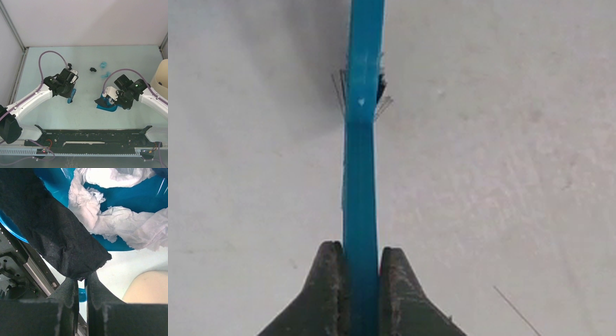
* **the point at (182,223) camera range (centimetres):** 27.8
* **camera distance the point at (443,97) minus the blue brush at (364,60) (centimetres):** 10.2
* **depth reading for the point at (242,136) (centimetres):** 26.4
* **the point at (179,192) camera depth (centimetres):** 27.3
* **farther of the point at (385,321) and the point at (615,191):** point at (615,191)
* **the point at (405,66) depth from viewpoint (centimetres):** 25.5
